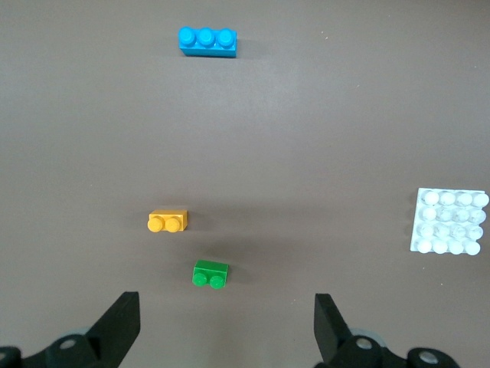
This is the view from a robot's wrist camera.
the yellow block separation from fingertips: 38.9 cm.
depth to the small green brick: 55.0 cm.
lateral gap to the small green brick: Left: 5.9 cm.
